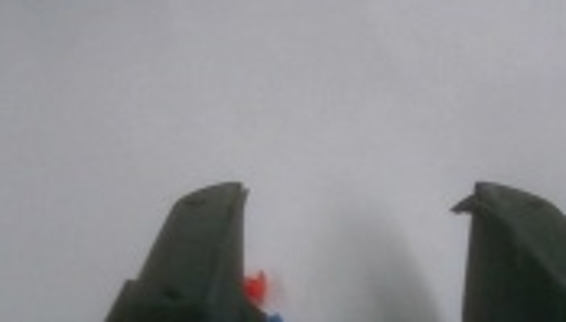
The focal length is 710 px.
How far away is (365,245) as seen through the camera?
13.4 centimetres

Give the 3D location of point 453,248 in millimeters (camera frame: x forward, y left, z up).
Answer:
(132, -32, -17)

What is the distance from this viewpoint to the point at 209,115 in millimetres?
153

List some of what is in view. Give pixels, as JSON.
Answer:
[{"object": "red pushpin", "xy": [252, 287]}]

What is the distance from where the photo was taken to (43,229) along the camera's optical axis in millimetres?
144

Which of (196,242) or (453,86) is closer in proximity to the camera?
(196,242)

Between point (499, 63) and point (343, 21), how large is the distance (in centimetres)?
3.6

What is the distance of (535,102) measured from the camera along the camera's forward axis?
0.146 meters

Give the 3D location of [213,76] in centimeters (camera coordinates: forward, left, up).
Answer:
(15.8, 1.5, 1.9)

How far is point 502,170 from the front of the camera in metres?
0.139

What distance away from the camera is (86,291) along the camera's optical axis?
137 millimetres

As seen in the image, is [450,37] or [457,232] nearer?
[457,232]

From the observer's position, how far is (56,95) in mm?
161

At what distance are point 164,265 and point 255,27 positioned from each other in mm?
95

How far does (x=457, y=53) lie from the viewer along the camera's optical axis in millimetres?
154

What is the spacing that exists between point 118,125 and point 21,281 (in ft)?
0.126

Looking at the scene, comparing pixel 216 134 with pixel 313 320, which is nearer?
pixel 313 320

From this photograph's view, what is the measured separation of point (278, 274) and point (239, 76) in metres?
0.048
